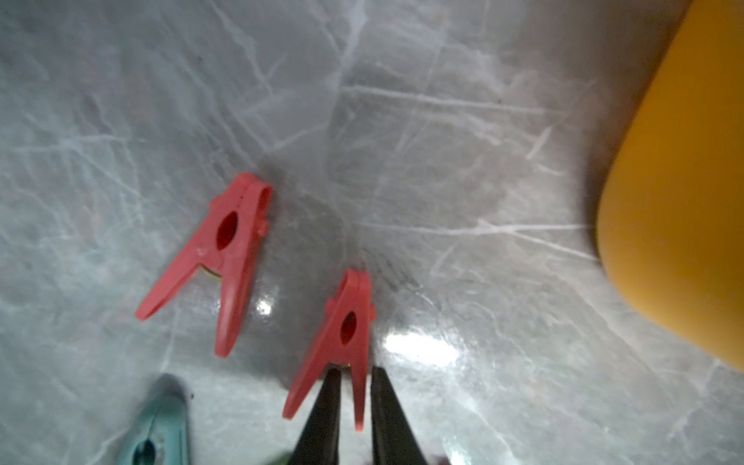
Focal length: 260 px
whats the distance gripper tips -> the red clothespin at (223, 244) 6.5cm in a straight line.
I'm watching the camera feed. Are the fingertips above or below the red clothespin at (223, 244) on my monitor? In the shot, the fingertips are below the red clothespin at (223, 244).
